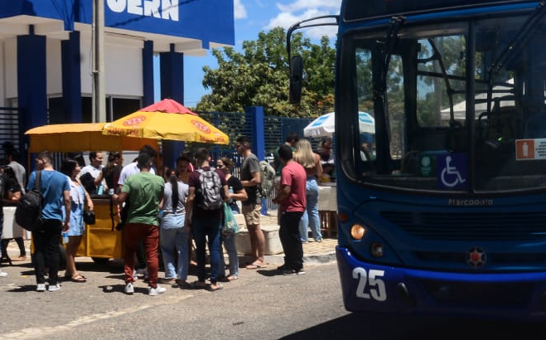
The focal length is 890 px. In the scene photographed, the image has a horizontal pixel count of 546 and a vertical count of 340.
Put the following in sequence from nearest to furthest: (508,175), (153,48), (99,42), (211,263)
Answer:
(508,175) → (211,263) → (99,42) → (153,48)

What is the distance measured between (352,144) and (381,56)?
0.74m

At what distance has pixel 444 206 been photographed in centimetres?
652

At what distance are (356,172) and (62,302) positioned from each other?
4.83 meters

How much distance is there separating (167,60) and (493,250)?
1782cm

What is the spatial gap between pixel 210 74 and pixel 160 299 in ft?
132

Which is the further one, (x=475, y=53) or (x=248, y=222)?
(x=248, y=222)

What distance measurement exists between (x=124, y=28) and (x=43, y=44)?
181cm

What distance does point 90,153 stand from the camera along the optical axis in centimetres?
1495

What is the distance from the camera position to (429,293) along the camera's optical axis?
6605 millimetres

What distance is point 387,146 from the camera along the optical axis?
6979 mm

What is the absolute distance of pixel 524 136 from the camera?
6.37m

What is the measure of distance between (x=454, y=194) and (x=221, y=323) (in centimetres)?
314

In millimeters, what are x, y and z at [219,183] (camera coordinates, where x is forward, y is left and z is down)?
(10826, 644, 165)

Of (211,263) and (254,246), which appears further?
(254,246)

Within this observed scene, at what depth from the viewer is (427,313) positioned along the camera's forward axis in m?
6.63

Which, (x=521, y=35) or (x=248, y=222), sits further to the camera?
(x=248, y=222)

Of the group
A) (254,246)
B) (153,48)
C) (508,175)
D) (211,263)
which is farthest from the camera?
(153,48)

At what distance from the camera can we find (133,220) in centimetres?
1065

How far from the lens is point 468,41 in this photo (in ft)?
21.7

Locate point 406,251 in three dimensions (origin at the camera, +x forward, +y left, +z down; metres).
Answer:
(6.72, -1.01, 0.62)

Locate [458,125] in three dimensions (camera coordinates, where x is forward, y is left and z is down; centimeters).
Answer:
(660, -139, -33)

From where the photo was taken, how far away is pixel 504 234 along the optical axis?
6326 mm
